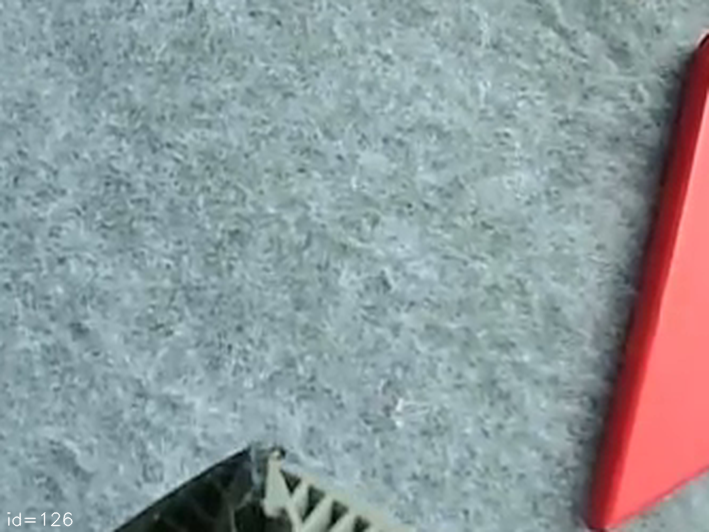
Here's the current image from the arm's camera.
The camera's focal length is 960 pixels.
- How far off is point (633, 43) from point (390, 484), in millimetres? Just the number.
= 96
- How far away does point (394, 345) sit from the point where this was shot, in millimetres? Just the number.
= 173
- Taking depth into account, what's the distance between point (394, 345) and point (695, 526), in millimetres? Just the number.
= 64
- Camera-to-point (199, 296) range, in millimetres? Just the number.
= 169
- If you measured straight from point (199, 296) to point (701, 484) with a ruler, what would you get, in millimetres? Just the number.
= 98
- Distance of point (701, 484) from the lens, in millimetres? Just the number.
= 176
